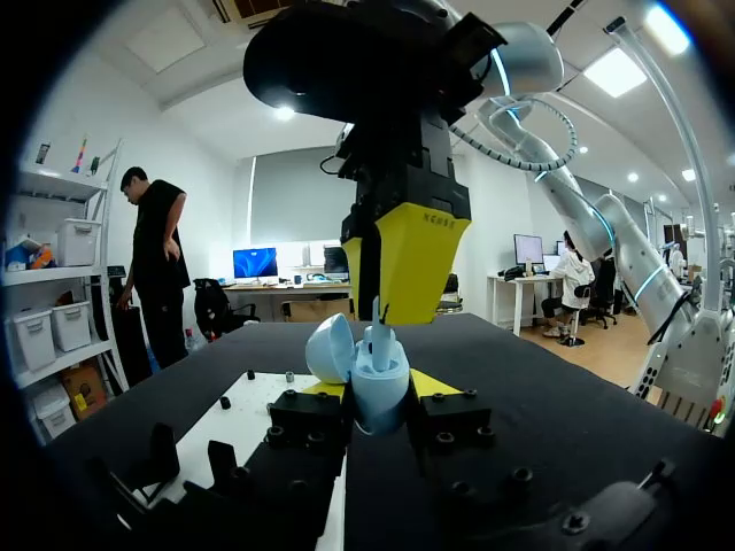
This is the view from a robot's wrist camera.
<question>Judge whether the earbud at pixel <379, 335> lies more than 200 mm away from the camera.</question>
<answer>Nope.</answer>
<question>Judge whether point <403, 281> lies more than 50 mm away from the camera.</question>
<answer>Yep.</answer>
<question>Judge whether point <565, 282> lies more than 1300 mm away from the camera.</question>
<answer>Yep.</answer>
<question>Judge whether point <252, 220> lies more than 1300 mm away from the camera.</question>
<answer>Yep.</answer>
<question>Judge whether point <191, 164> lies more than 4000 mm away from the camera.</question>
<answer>Nope.</answer>
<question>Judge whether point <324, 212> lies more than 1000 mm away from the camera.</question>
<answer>Yep.</answer>
